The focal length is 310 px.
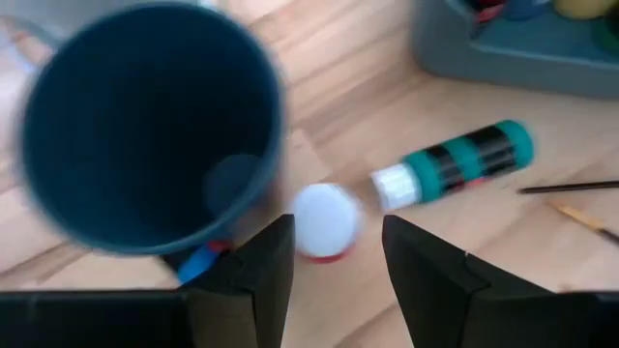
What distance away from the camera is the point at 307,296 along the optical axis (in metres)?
0.201

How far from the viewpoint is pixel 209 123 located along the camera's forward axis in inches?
6.89

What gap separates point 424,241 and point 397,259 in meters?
0.013

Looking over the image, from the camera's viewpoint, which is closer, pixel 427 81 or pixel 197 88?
pixel 197 88

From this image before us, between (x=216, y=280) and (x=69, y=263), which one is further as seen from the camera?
(x=69, y=263)

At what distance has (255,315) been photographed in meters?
0.061

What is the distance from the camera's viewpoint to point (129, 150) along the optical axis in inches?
5.49

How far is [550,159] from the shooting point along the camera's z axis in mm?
218

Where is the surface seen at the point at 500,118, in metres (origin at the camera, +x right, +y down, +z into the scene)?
(0.137, -0.042, 0.226)

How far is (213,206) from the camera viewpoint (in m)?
0.209

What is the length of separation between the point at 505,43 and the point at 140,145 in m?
0.260

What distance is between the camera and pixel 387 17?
245mm

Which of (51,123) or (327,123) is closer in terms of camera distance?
(51,123)

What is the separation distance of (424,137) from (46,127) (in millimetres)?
207

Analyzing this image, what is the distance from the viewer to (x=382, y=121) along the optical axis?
0.226 metres

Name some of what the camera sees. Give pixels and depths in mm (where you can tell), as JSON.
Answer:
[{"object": "teal bottle", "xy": [455, 165], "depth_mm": 184}, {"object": "white cap", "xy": [324, 224]}, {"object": "dark blue cup", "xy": [155, 126], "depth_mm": 150}]

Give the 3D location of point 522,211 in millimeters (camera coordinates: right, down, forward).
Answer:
(143, 23, 211)

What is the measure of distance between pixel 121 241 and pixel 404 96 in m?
0.201
